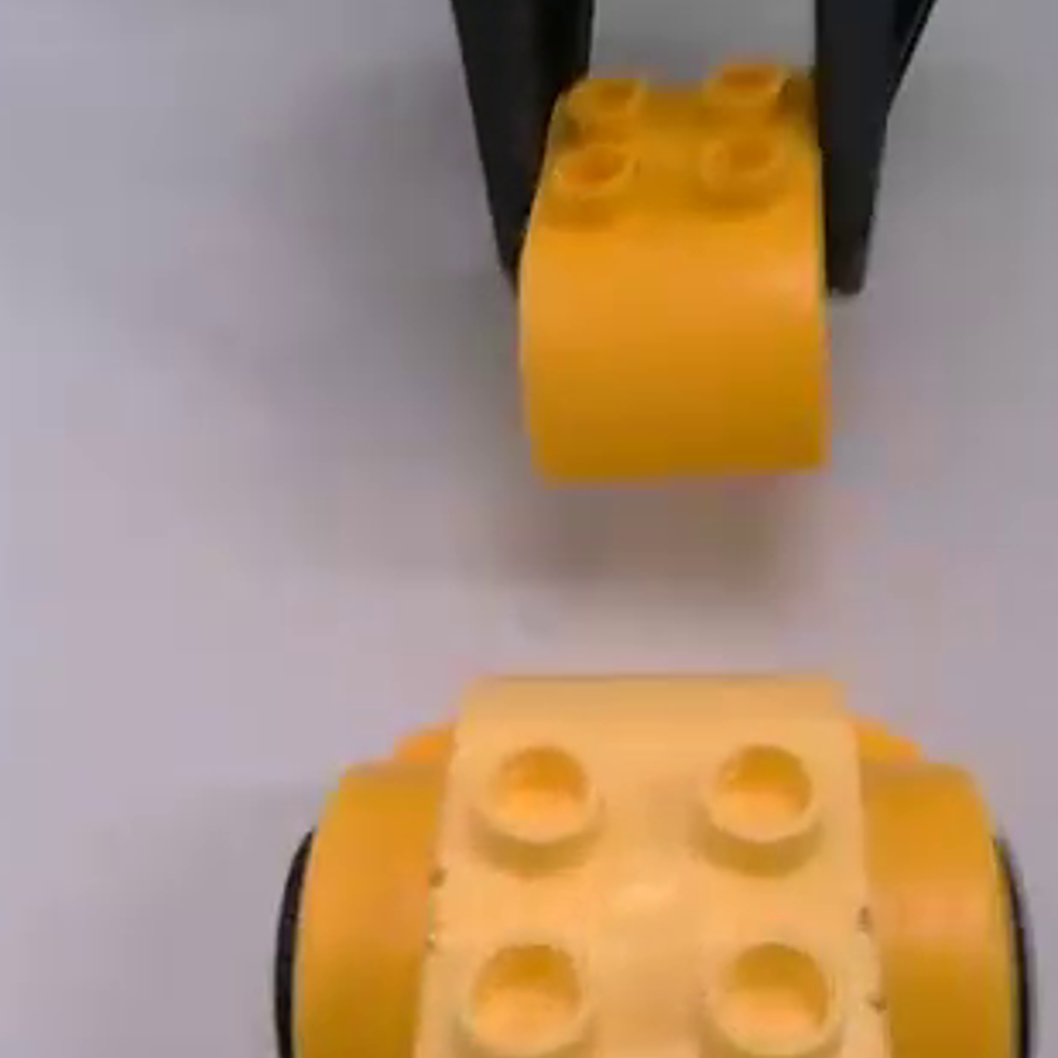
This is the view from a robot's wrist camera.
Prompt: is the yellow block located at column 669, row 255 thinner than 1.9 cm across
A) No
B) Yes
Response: A) No

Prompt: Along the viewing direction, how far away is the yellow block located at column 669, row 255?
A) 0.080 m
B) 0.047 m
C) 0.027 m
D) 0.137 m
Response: D) 0.137 m

